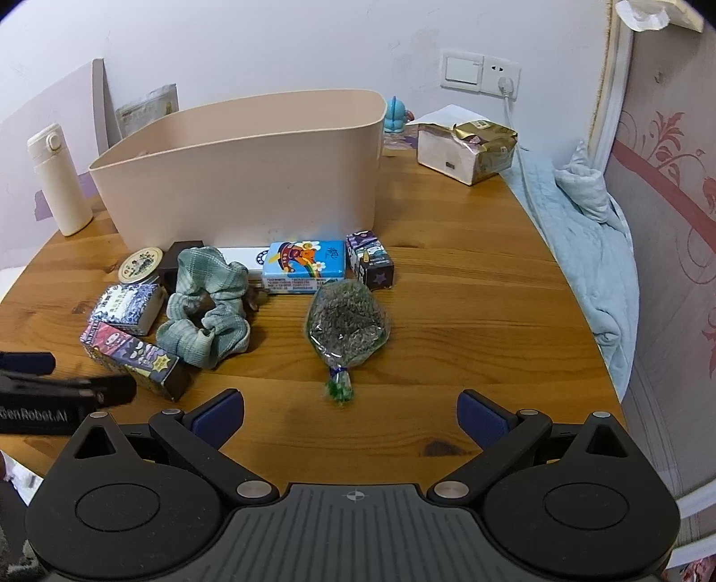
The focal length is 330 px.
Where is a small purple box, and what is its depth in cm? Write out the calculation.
Pixel: (370, 258)
Edges: (353, 271), (386, 252)
Size in the image = √((386 − 353)² + (271 − 252)²) = 38 px
Actual size ≈ 3.2 cm
Distance from the camera = focal length × actual size / size in the image = 330 × 3.2 / 38 = 27.8 cm
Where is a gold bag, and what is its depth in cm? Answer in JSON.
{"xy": [468, 150], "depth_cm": 38.0}
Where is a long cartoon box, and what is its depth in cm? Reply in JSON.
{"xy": [134, 358], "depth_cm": 19.5}
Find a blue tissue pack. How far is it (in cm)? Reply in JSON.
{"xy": [304, 264], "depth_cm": 26.0}
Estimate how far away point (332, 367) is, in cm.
20.9
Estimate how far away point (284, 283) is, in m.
0.259
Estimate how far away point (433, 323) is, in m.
0.247
